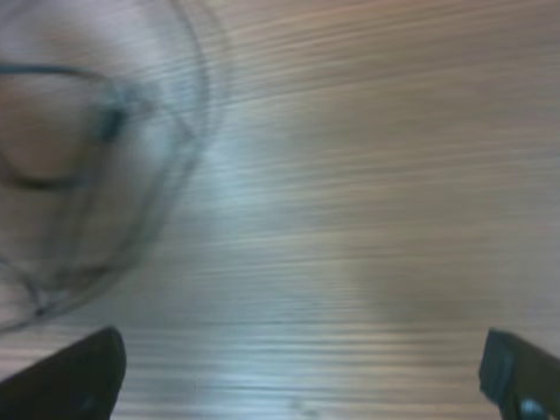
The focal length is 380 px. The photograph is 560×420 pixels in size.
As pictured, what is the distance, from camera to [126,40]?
0.637ft

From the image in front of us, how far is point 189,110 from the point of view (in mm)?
187

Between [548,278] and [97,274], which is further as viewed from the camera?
[97,274]

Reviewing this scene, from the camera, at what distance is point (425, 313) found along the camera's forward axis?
0.163 m

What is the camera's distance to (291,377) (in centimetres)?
18.6

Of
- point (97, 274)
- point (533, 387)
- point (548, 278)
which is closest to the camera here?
point (533, 387)

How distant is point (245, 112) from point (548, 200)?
135 millimetres

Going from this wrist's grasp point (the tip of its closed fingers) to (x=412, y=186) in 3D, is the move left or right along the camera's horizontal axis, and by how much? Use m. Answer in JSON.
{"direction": "right", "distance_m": 0.050}

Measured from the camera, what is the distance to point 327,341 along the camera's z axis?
17.9cm

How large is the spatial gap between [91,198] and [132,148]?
0.124ft

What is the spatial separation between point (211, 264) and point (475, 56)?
0.151m

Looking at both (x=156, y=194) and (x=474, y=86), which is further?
(x=156, y=194)

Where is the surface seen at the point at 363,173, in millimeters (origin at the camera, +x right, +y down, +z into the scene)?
(37, -16, 165)

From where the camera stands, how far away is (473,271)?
0.155 m

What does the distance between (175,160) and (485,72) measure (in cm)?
14.6

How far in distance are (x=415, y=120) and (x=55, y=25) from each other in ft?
0.628

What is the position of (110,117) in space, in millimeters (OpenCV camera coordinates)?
(-87, -48, 202)

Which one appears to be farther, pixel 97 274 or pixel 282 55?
pixel 97 274

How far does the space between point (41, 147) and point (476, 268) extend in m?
0.232

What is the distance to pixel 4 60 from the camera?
21.9 cm

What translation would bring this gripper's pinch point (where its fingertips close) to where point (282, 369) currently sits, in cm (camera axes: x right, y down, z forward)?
(-0.5, 4.4, 9.3)

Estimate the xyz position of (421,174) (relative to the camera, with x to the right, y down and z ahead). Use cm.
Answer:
(6.1, -1.5, 15.7)

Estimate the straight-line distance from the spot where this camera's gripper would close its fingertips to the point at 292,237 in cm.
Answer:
8.6

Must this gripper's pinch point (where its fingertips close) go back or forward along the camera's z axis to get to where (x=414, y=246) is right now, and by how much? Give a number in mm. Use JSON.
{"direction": "forward", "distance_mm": 67}

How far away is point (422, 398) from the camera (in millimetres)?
167

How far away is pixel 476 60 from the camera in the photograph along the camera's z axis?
14.6 cm

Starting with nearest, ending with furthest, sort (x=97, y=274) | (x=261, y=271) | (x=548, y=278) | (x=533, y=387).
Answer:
(x=533, y=387)
(x=548, y=278)
(x=261, y=271)
(x=97, y=274)
